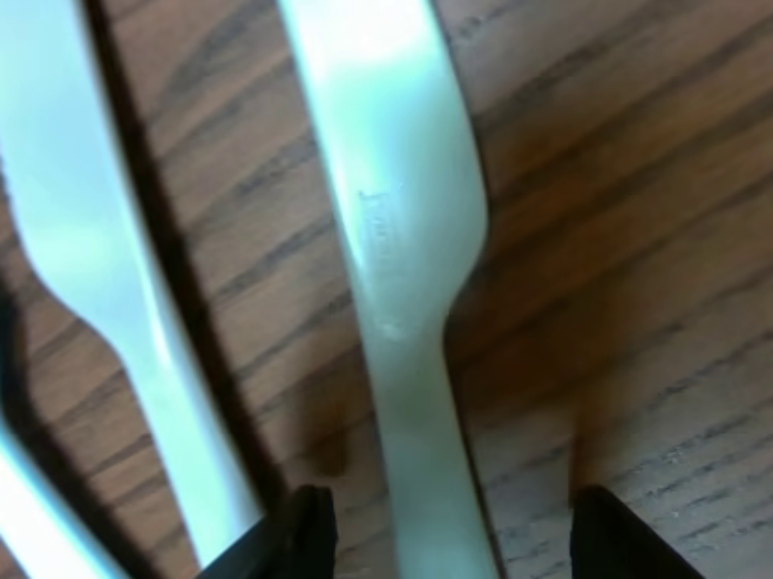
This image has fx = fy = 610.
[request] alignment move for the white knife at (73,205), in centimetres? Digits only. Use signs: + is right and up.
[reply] (-5.8, 4.4)
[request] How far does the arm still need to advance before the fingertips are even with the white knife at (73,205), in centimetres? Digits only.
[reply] 1.8
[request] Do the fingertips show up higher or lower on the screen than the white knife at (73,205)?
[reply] lower
